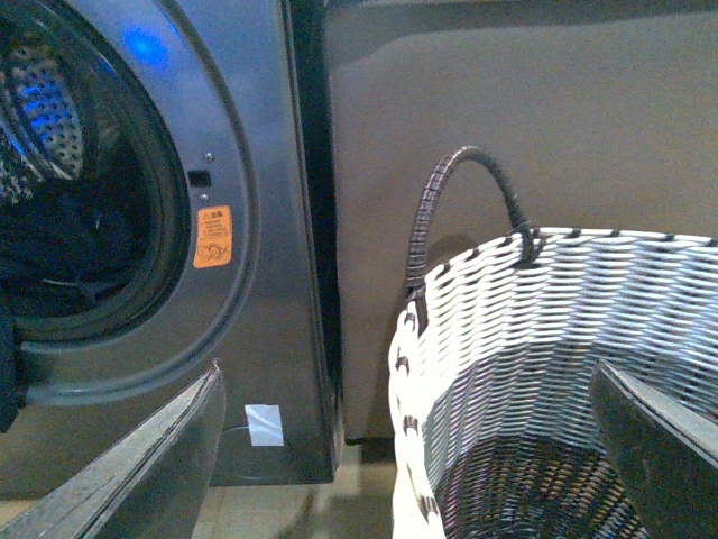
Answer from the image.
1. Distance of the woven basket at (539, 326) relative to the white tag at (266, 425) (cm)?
Just about 32.4 centimetres.
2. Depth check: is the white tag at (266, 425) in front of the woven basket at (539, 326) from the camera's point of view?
nope
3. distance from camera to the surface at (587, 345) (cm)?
The camera is 42.8 centimetres from the surface at (587, 345).
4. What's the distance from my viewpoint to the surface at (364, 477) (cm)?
61.4 centimetres.
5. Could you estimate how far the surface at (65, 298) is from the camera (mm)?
490 millimetres or so.
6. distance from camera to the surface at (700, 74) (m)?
The surface at (700, 74) sits about 0.310 metres away.
